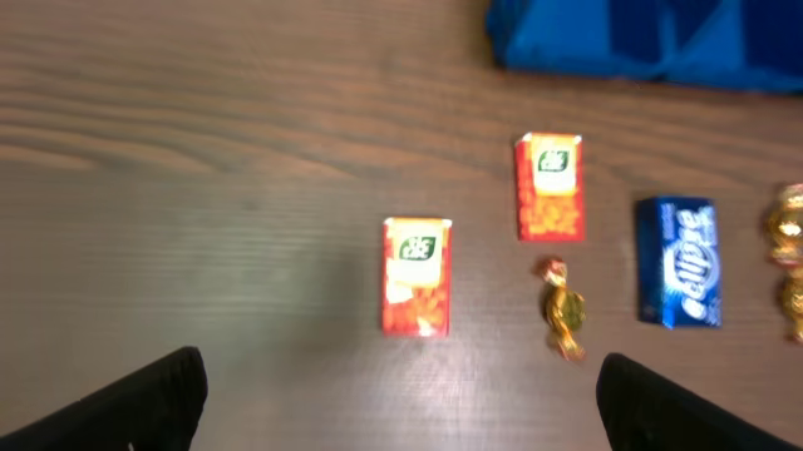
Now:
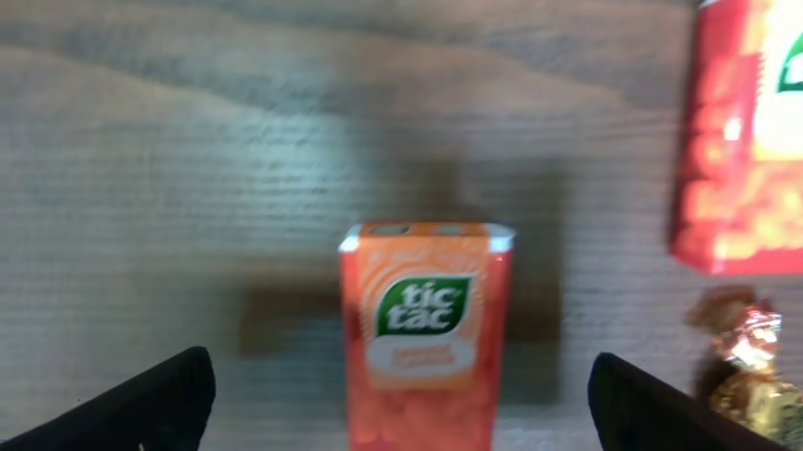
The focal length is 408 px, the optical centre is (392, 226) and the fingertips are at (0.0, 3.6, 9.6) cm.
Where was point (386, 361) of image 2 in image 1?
[402, 271]
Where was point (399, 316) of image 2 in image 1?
[408, 251]
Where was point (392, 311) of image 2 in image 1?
[404, 249]
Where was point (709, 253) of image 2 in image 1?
[528, 232]
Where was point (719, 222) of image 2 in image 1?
[531, 222]
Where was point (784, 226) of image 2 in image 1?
[555, 222]
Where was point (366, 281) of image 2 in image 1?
[394, 237]
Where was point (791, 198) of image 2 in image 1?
[554, 211]
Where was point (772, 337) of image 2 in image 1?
[561, 270]
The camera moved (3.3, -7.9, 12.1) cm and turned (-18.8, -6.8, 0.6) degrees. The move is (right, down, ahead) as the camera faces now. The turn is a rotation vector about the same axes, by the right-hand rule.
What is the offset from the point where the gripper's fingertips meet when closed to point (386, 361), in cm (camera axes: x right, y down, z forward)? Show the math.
Same point in image 1: (402, 271)
Lens distortion: small
Corrected for the turn = (402, 271) rotated by (18.8, 6.8, -0.6) degrees = (452, 135)
Shift in y = 135 − 361 = -226 px
Pixels from centre = 135 − 226 = -91 px
Depth = (focal length × move down − pixels from centre × move ahead) / shift = (408 × (-7.9) − (-91) × 12.1) / (-226) = (-3223.2 − (-1101.1)) / (-226) = -2122.1 / (-226) = 9.4 cm
Right of the camera = (x − centre x) × depth / focal length = (386 − 392) × 9.4 / 408 = -0.1 cm
Down from the camera = (y − centre y) × depth / focal length = (361 − 226) × 9.4 / 408 = 3.1 cm
Offset = (right, down, depth) − fingertips = (-0.1, 3.1, 9.4) − (0.0, 3.6, 9.6) = (-0.1, -0.5, -0.2) cm
Is that point where the fingertips would close? yes
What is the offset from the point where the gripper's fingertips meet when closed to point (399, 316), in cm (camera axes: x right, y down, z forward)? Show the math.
Same point in image 1: (408, 251)
Lens distortion: small
Corrected for the turn = (408, 251) rotated by (18.8, 6.8, -0.6) degrees = (458, 113)
Shift in y = 113 − 316 = -203 px
Pixels from centre = 113 − 226 = -113 px
Depth = (focal length × move down − pixels from centre × move ahead) / shift = (408 × (-7.9) − (-113) × 12.1) / (-203) = (-3223.2 − (-1367.3)) / (-203) = -1855.9 / (-203) = 9.1 cm
Right of the camera = (x − centre x) × depth / focal length = (399 − 392) × 9.1 / 408 = 0.2 cm
Down from the camera = (y − centre y) × depth / focal length = (316 − 226) × 9.1 / 408 = 2.0 cm
Offset = (right, down, depth) − fingertips = (0.2, 2.0, 9.1) − (0.0, 3.6, 9.6) = (0.2, -1.6, -0.5) cm
Is that point where the fingertips would close? maybe
